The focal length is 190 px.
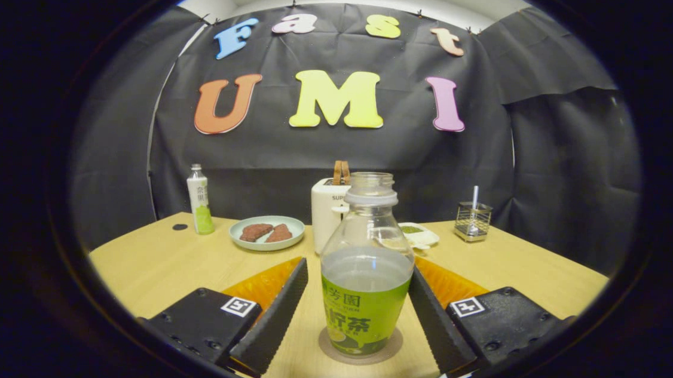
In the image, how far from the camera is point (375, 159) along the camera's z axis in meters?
0.643

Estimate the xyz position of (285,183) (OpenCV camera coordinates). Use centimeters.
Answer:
(-16.9, -2.0, 63.0)

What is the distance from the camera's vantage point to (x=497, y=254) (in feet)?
0.954

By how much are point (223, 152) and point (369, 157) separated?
52.7 centimetres

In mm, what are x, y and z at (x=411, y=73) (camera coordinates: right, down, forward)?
(304, -561, 621)

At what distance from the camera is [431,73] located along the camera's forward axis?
0.616 meters

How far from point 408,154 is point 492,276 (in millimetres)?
537

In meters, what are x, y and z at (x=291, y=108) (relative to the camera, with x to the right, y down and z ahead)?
(-0.164, -0.324, 0.619)

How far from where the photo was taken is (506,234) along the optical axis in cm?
38.4

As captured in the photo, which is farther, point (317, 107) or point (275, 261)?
point (317, 107)

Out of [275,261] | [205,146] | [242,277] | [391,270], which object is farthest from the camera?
[205,146]

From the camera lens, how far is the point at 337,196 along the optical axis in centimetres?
35.0

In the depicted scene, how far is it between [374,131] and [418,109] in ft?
0.694

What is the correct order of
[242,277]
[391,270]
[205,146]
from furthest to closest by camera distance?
[205,146] > [242,277] > [391,270]

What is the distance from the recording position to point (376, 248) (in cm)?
10.4

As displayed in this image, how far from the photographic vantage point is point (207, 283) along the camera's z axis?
218mm

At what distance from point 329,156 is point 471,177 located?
1.955 ft

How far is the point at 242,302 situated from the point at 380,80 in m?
0.814

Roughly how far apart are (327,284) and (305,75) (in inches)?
30.43

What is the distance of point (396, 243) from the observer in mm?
107

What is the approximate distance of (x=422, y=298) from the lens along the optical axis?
87mm

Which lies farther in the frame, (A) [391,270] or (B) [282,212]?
(B) [282,212]

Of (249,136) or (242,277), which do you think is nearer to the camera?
(242,277)
